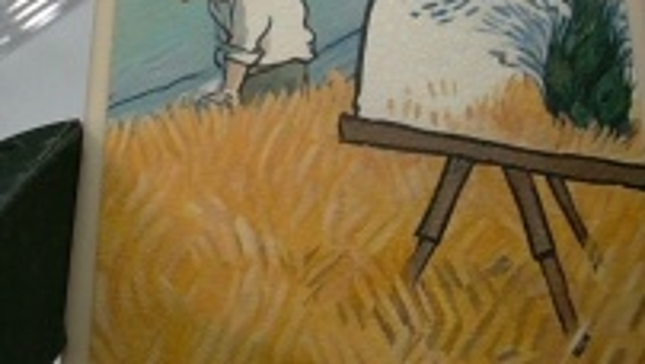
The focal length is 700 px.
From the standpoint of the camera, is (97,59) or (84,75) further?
(84,75)

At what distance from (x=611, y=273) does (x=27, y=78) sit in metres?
0.255

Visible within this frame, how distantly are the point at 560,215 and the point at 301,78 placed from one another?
0.036 meters

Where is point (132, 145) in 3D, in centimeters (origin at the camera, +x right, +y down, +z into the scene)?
(-2.4, -0.5, 8.8)

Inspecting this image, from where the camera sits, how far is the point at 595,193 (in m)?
0.087

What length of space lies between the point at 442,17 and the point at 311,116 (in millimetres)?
22

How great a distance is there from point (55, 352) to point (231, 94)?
38 mm

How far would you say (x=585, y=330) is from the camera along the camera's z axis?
84 mm

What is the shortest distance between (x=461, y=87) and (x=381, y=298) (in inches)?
1.12

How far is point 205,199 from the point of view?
8.7cm

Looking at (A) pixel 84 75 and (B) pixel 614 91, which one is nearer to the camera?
(B) pixel 614 91

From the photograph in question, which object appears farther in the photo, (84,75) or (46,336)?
(84,75)

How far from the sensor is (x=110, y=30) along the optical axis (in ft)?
0.298

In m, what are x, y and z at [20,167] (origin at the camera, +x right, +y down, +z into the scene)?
(-0.034, -0.002, 0.078)

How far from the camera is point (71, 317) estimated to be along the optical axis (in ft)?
0.280

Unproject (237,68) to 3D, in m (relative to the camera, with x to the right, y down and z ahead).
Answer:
(-0.011, -0.015, 0.090)

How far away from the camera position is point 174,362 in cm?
8.4

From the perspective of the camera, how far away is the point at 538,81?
89mm

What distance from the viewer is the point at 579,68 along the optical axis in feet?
0.293

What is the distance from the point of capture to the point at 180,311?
8.5 cm
